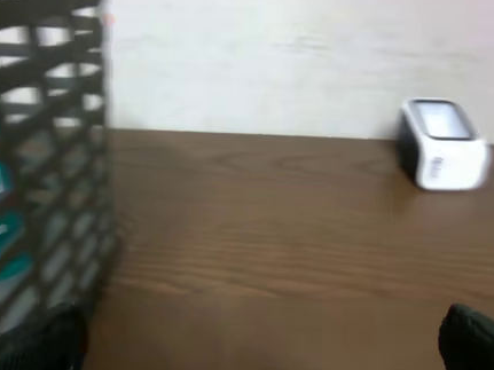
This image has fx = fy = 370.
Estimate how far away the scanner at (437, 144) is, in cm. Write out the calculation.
Physical span ~ 11.7 cm
Edges: (396, 144), (488, 144)
Span in the image = 488 - 396 = 92 px
Distance from the camera = focal length * physical span / span in the image = 370 * 11.7 / 92 = 47.1 cm
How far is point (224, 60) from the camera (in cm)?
55.9
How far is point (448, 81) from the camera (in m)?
0.581
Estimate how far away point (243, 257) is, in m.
0.359
